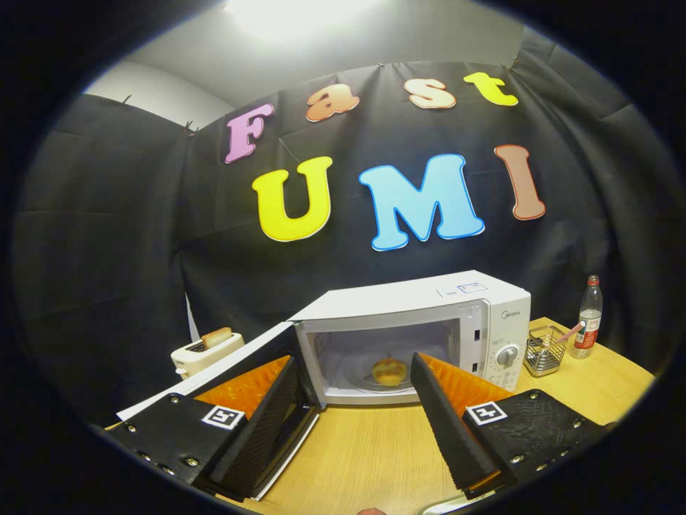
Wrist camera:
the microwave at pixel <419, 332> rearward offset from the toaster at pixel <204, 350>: 10.8 cm
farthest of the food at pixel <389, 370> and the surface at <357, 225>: the surface at <357, 225>
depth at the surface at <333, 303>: 43.0 cm
